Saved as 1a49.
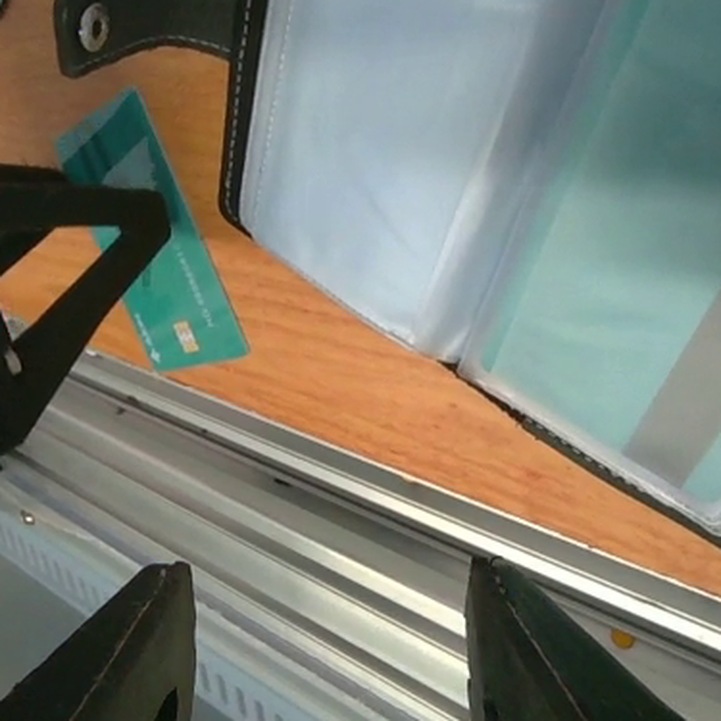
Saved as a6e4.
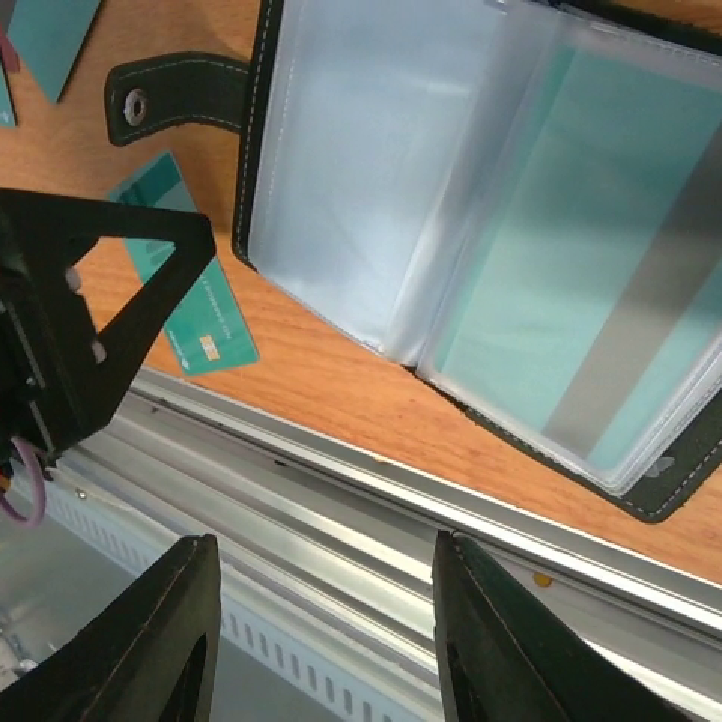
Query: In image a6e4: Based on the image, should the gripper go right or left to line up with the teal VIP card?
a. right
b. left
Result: b
